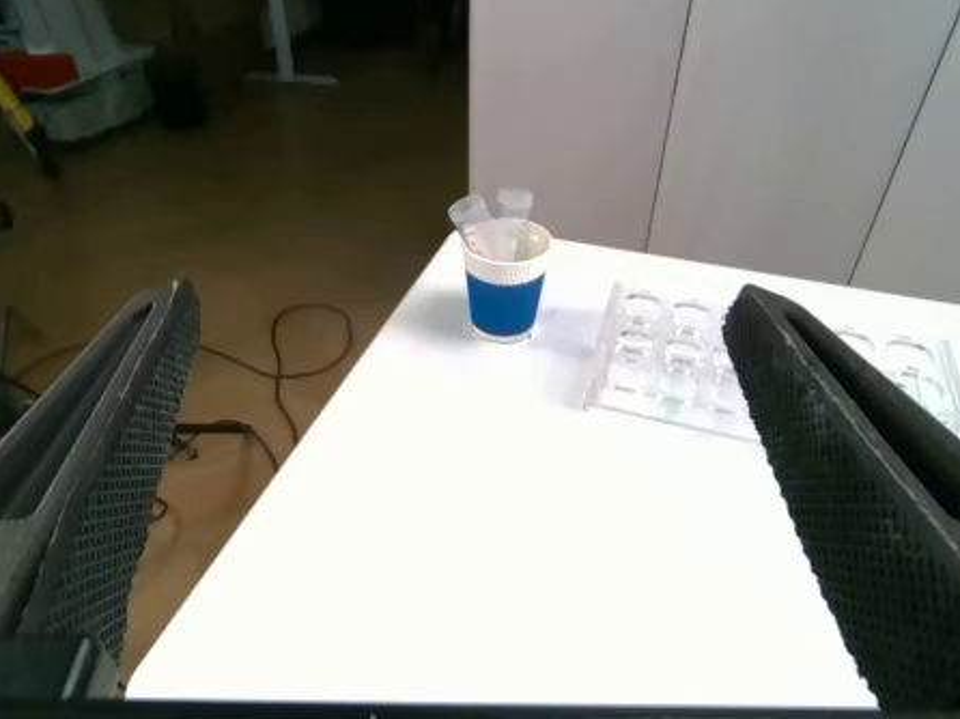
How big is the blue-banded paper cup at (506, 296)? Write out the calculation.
True span ≈ 10.6 cm
Opposite edges: (506, 220), (506, 341)
Span in the image = 341 - 220 = 121 px
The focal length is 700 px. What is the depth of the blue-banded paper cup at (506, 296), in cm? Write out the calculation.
Distance = focal length * true span / span in the image = 700 * 10.6 / 121 = 61.3 cm
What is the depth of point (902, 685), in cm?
7.5
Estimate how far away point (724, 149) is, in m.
1.32
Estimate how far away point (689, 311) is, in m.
0.55
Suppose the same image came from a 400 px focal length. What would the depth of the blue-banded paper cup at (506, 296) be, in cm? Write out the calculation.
Distance = focal length * true span / span in the image = 400 * 10.6 / 121 = 35.0 cm
